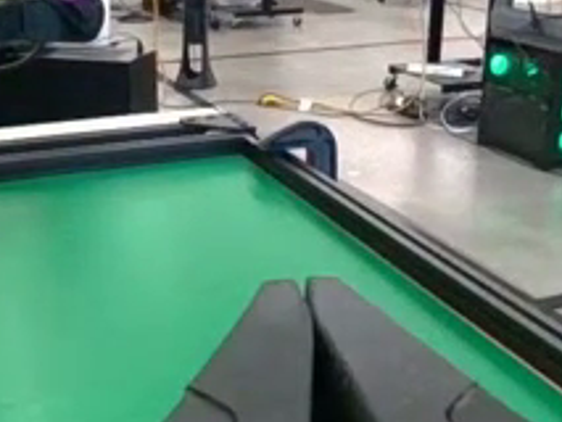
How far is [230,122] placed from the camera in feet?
2.790

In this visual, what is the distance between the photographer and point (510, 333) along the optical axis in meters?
0.475

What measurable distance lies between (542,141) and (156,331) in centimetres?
319.7

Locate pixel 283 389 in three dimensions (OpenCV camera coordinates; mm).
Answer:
(0, 16, 76)

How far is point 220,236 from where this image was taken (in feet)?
2.048

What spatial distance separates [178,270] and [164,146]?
0.248 meters

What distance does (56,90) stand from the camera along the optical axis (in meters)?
2.692

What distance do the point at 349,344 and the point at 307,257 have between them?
50.5 cm

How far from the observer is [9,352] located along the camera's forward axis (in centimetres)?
46.3

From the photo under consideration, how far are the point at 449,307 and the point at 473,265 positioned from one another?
0.038 m

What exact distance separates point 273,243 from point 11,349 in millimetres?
213

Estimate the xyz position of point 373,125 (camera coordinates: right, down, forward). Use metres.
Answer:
(0.417, -0.398, 3.995)

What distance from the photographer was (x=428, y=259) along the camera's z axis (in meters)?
0.549

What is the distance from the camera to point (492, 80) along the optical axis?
3.670 metres

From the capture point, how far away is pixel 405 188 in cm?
322.8

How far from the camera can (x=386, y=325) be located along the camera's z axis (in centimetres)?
9.2

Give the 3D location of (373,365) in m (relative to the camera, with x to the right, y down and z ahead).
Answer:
(0.008, 0.014, 0.082)

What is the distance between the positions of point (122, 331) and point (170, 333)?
1.10 inches
